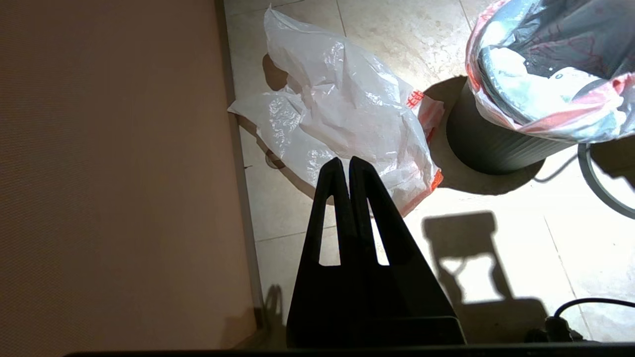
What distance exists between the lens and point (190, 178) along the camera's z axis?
0.442 meters

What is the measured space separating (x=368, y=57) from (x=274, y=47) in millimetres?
196

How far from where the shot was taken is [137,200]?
0.312 m

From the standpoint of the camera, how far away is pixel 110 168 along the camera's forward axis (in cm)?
28.2

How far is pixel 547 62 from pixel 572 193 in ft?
1.035

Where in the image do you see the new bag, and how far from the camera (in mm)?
(348, 114), 583 mm

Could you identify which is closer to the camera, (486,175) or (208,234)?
(208,234)

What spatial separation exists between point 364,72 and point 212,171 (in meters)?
0.340

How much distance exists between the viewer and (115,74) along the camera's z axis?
0.314m

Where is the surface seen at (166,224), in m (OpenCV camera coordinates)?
(-0.160, 0.043, 0.357)

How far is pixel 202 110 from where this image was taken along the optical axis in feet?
1.836

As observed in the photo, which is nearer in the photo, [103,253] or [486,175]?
[103,253]

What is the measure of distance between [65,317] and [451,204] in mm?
669

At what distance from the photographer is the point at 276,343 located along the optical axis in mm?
646

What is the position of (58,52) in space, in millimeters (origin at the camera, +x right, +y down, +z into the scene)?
(-192, -101, 247)

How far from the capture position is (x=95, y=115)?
27.6 centimetres

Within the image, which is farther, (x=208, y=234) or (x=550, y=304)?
(x=550, y=304)

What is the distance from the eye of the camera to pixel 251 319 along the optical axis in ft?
1.923
